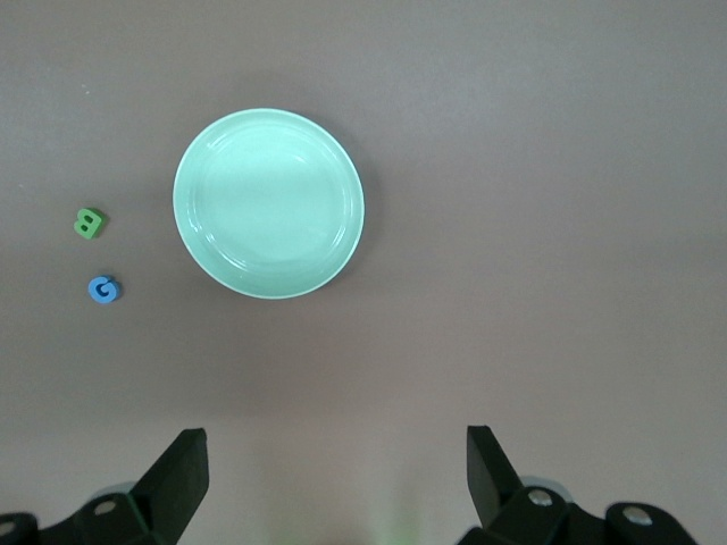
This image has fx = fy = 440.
- Quick check: width of the green plate, in centimetres?
- 19.6 cm
